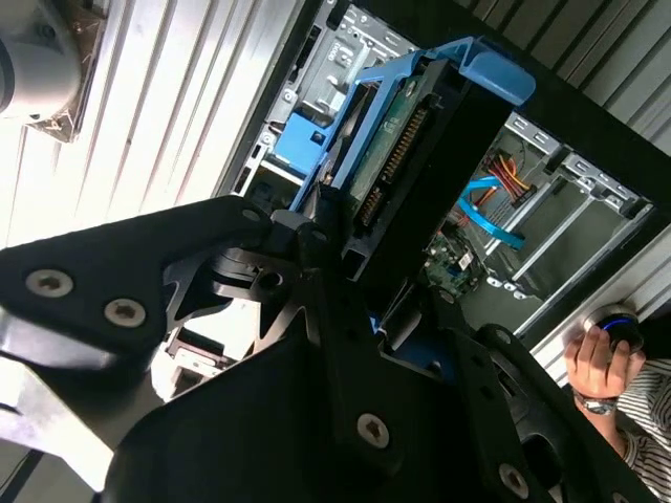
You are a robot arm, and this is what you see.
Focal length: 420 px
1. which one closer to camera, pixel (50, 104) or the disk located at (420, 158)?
The disk located at (420, 158) is closest.
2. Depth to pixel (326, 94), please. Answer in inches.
Roughly 12.9 inches.
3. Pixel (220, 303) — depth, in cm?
10.6 centimetres, roughly.
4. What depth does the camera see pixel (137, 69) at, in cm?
Looks like 47.3 centimetres.
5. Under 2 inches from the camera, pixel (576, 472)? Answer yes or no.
No.
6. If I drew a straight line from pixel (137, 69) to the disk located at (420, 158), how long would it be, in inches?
Approximately 18.6 inches.
